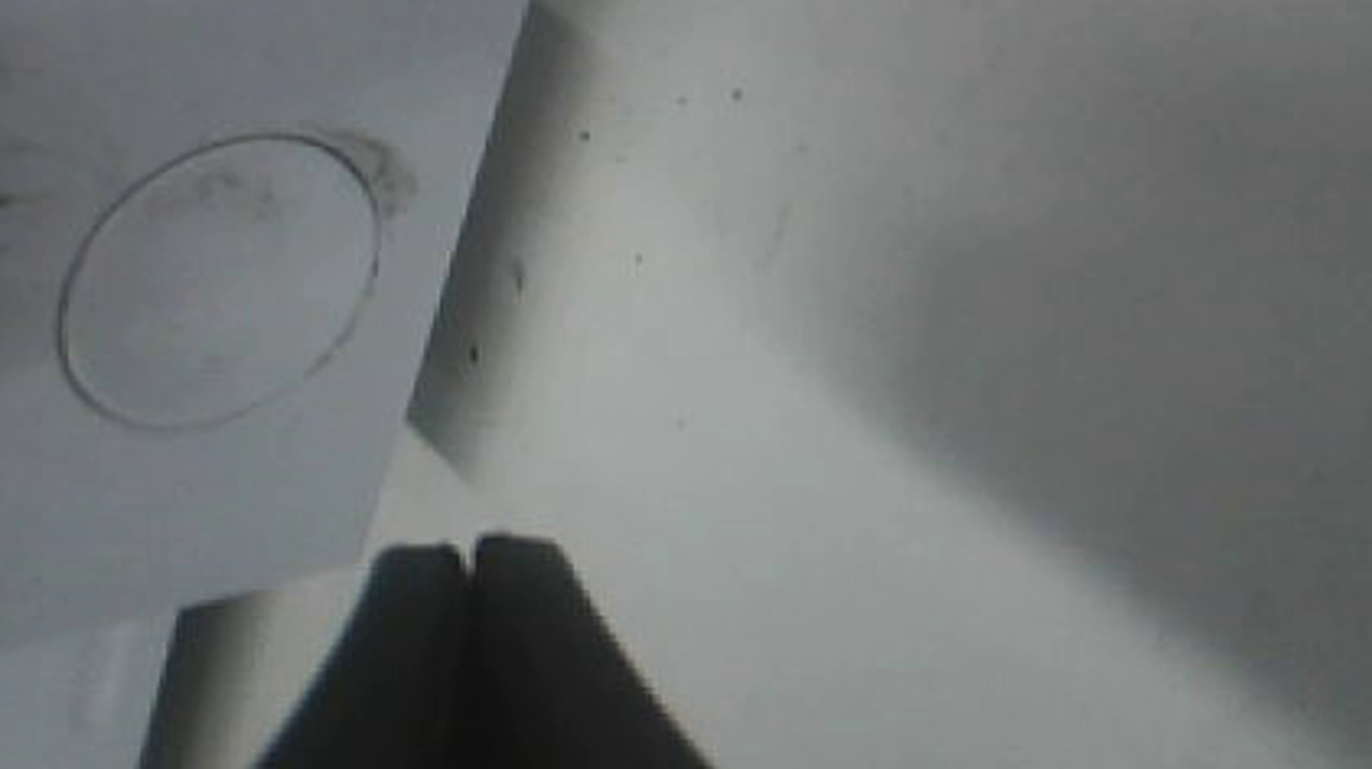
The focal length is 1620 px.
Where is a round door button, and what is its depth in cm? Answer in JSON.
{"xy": [216, 275], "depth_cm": 16.2}
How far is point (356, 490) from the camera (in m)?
0.193
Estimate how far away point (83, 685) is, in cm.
22.3
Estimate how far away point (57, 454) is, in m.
0.164
